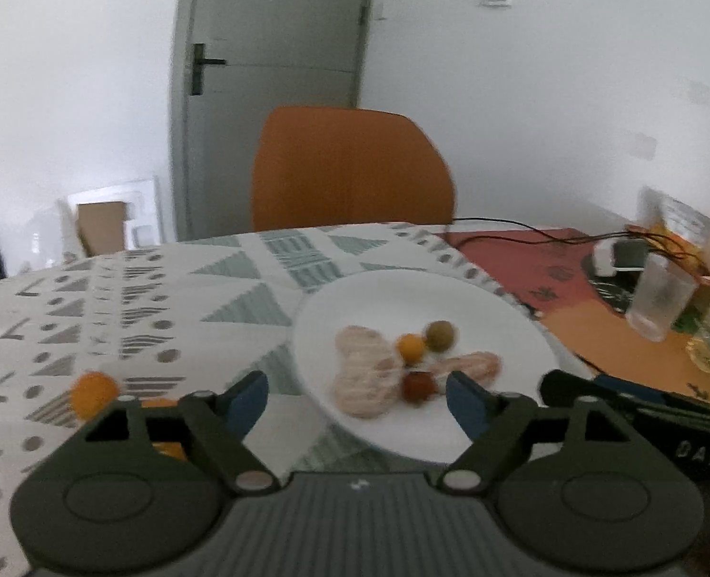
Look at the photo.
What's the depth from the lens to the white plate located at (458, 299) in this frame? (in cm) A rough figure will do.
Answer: 31
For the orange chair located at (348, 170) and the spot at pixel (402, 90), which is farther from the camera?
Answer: spot at pixel (402, 90)
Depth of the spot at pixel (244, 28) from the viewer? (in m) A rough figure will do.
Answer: 1.13
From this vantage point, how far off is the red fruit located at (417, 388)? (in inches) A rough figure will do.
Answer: 9
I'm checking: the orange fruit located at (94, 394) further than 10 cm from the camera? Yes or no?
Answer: Yes
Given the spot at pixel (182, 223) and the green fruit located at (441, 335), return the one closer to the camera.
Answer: green fruit located at (441, 335)
